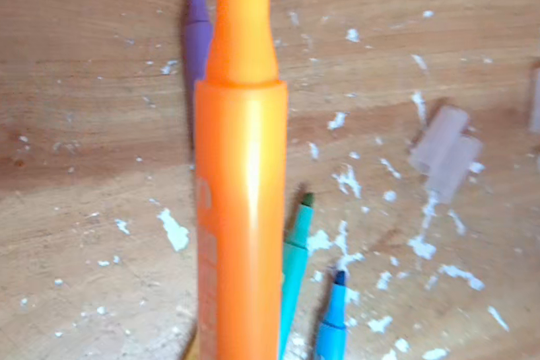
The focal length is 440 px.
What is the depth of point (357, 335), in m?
0.240
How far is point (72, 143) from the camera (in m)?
0.204
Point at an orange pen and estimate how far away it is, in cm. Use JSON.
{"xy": [242, 93], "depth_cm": 6.9}
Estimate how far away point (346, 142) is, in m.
0.240
